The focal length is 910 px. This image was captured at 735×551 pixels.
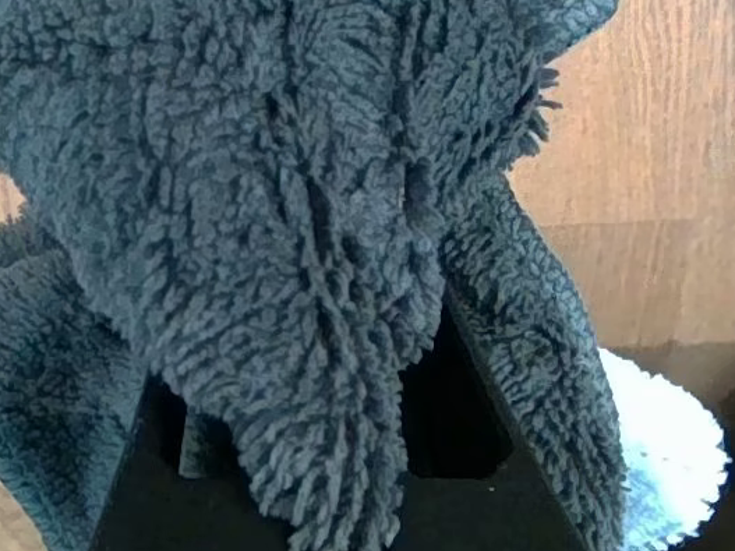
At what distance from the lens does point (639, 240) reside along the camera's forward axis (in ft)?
1.776

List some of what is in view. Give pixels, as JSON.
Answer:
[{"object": "dark charcoal fuzzy cloth", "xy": [246, 82]}]

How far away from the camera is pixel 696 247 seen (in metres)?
0.549

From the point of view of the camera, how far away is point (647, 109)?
0.505 meters

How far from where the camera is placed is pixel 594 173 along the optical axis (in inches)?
20.42

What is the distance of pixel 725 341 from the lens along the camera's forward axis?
0.581 metres

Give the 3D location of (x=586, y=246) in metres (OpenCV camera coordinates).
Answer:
(0.119, -0.017, 0.539)

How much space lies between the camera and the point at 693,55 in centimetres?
49.4

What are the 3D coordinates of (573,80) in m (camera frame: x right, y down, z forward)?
(0.103, -0.101, 0.492)

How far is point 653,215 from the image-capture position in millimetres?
536

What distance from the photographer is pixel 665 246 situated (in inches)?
21.48
